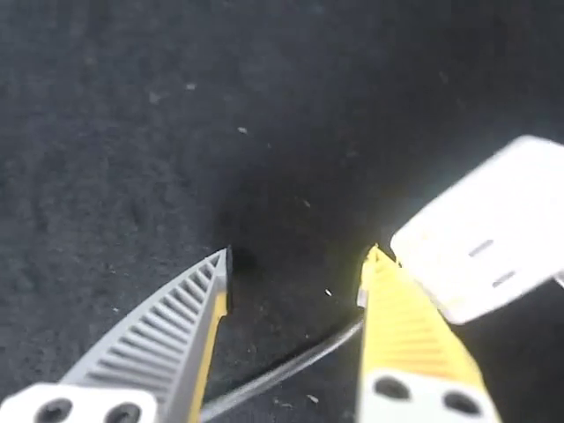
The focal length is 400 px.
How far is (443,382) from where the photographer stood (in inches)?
2.88

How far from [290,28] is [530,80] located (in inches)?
2.64

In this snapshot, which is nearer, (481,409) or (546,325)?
(481,409)

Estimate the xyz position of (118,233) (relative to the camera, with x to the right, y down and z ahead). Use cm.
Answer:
(-4.5, 0.8, 11.8)

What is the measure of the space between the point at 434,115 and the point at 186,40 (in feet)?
0.230

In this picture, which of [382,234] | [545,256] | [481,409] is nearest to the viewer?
[481,409]

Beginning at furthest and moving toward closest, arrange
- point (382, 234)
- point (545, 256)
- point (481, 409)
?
point (382, 234), point (545, 256), point (481, 409)

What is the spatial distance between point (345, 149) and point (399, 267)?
0.037 meters

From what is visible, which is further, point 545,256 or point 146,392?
point 545,256

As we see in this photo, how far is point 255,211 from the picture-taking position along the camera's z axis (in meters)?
0.117

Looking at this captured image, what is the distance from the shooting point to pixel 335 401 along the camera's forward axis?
13.6cm

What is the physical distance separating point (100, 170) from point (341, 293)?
0.263 feet

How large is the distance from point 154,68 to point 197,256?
0.054 m

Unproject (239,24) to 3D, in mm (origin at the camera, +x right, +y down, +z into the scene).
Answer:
(-9, -47, 104)

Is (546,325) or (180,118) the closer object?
(180,118)

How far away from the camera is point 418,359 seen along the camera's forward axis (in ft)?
0.261

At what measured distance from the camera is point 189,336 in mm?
90

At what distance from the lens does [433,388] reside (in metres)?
0.071

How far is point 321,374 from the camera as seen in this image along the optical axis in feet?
0.437

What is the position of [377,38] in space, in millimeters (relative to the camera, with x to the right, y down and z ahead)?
(28, -44, 106)

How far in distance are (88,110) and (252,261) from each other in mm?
62

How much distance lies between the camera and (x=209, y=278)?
11.0 cm

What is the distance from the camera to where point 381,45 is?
0.349 feet
